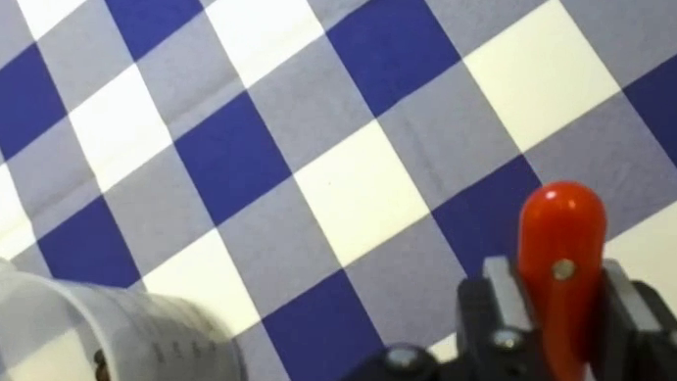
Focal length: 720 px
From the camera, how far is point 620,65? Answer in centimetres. 24.4 cm
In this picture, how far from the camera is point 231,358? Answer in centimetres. 28.0 cm
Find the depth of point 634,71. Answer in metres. 0.242 m
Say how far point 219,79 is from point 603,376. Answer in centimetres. 21.5 cm
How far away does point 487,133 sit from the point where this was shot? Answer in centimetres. 26.0 cm
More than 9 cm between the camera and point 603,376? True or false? true
